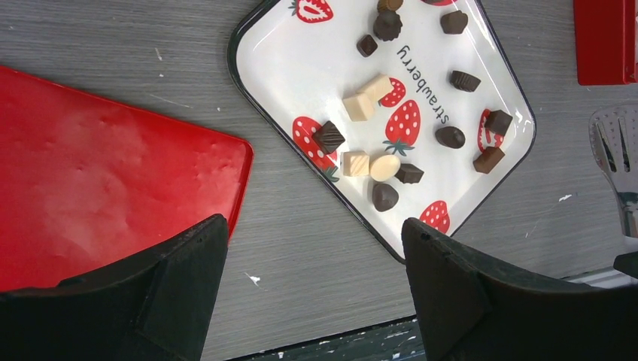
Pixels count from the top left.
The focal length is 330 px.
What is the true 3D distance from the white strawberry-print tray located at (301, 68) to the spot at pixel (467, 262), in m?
0.277 metres
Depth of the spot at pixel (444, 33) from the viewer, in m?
0.368 metres
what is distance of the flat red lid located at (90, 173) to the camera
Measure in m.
0.284 metres
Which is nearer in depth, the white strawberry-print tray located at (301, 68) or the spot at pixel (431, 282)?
the spot at pixel (431, 282)
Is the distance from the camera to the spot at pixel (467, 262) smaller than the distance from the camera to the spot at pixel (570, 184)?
yes
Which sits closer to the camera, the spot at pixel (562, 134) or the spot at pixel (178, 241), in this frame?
the spot at pixel (178, 241)
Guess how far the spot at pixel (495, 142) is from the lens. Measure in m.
0.433 metres
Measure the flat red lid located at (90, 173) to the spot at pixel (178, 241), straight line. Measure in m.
0.237 metres
